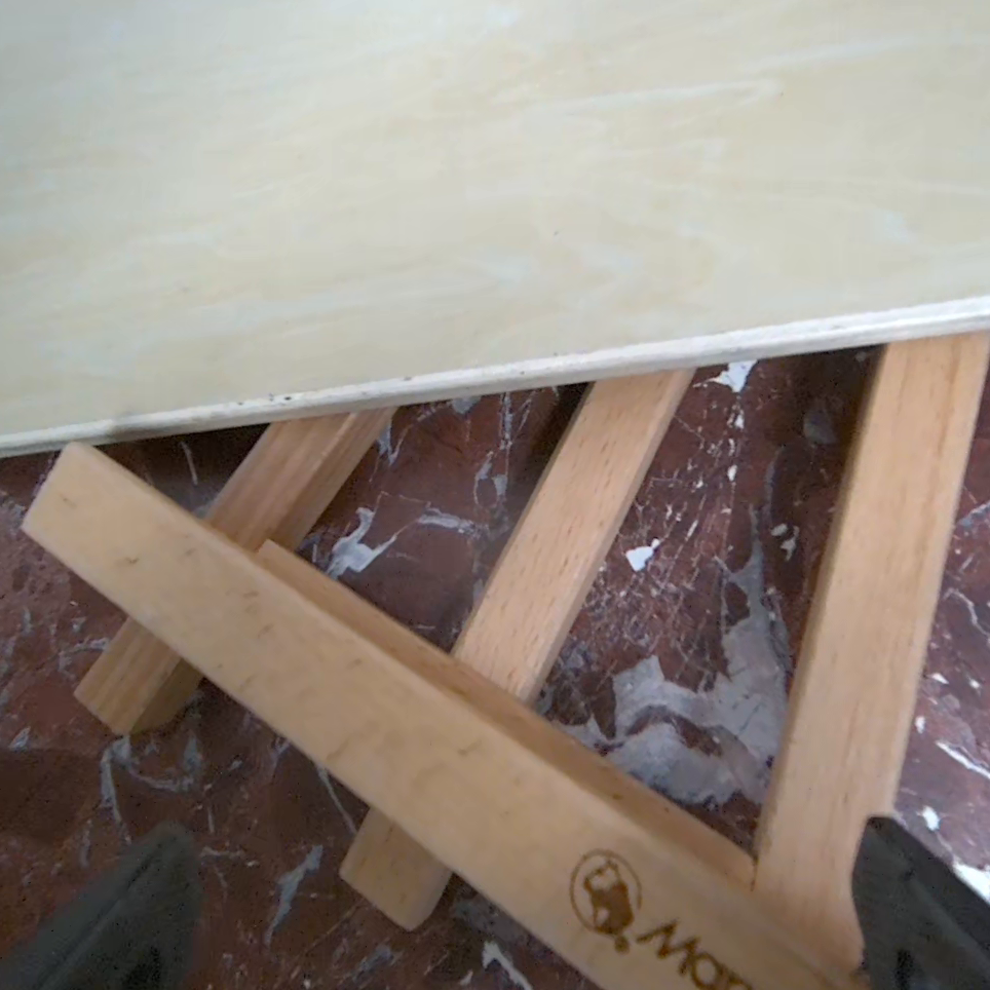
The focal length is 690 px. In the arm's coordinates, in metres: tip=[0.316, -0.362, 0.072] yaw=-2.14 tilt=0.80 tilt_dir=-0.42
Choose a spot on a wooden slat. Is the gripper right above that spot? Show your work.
Wooden slat: at (580, 502)
Spot straight below the gripper: (536, 841)
Gap right in the picture ≈ 0.006 m
Gap up in the picture ≈ 0.058 m
Picture right, in the arm's axes = (cos(yaw), sin(yaw)) = (cos(-2.14), sin(-2.14)) = (-0.539, -0.842)
Picture up, in the arm's axes = (-sin(yaw), cos(yaw)) = (0.842, -0.539)
Move = gap right * picture right + gap up * picture up = 0.006 * (-0.539, -0.842) + 0.058 * (0.842, -0.539) = (0.046, -0.036) m
Goal = tip + move = (0.316, -0.362) + (0.046, -0.036) = (0.362, -0.398) m
Distance to move = sqrt(0.046^2 + (-0.036)^2) = 0.058 m
Lined up (within 0.02 m)? 0.058 >= 0.02, so no
